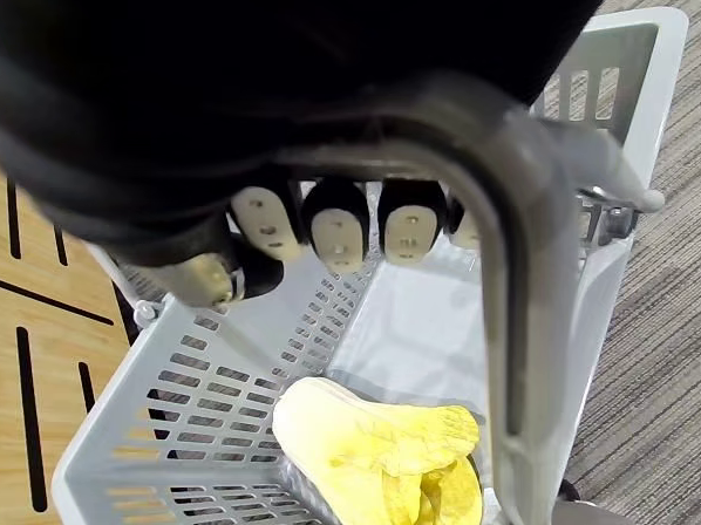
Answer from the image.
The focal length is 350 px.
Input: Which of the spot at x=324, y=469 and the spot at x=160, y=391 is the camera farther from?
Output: spot at x=324, y=469
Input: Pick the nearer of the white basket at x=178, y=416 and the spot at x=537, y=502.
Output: spot at x=537, y=502
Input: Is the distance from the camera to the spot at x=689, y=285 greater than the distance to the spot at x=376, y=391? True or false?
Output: True
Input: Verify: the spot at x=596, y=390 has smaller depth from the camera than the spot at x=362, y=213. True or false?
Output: False
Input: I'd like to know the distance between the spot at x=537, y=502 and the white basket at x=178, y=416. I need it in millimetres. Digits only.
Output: 255
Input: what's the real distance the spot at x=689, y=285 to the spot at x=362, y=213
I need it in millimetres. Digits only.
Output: 664
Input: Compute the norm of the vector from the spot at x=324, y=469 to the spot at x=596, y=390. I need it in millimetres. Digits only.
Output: 449
